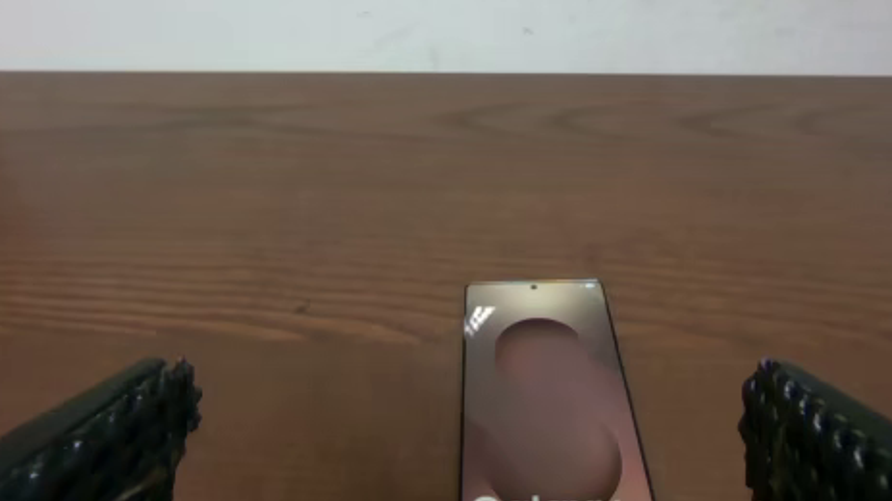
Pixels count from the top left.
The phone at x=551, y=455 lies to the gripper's right.
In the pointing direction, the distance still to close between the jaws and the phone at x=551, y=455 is 4.5 in.
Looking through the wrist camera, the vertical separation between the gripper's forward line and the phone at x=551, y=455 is 6.0 in down.
